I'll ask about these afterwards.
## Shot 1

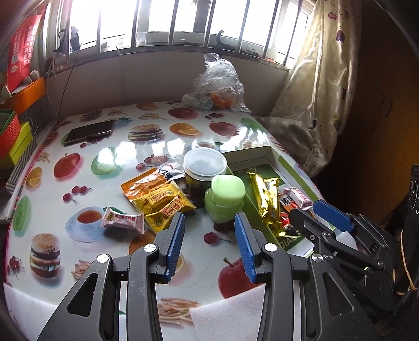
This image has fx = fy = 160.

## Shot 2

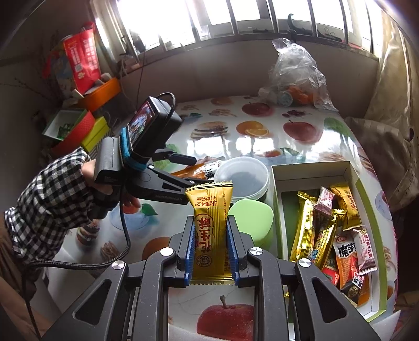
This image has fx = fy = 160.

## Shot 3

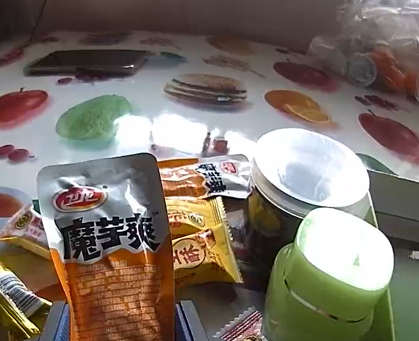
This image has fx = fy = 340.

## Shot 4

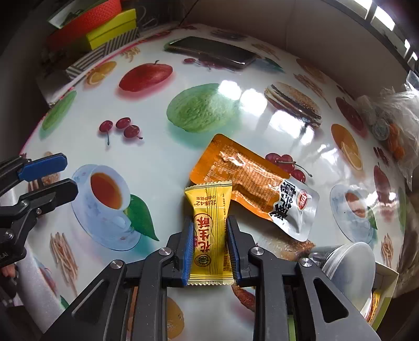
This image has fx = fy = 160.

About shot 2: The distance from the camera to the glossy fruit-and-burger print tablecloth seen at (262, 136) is 33.0 cm.
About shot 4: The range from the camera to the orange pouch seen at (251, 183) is 13.4 cm.
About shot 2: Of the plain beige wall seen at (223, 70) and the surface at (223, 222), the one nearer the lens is the surface at (223, 222).
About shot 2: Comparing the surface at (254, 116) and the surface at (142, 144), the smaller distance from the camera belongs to the surface at (142, 144).
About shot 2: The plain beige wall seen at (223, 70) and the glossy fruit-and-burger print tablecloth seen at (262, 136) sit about 33.3 cm from each other.
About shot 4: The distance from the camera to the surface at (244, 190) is 13.4 cm.
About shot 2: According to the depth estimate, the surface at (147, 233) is 24.2 cm from the camera.
